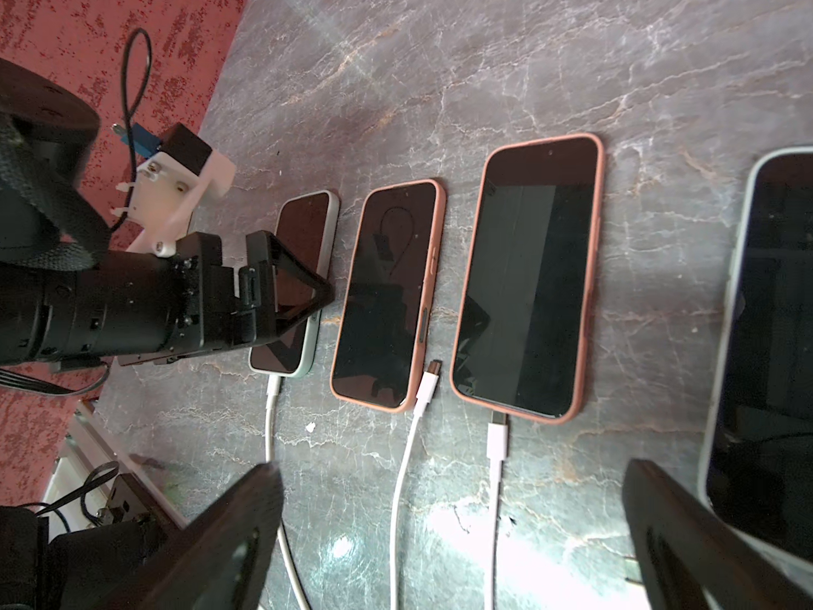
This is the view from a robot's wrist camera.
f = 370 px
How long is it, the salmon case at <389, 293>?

15.4 centimeters

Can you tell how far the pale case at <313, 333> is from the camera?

30.1 centimeters

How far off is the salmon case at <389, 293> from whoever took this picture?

26.5 centimeters

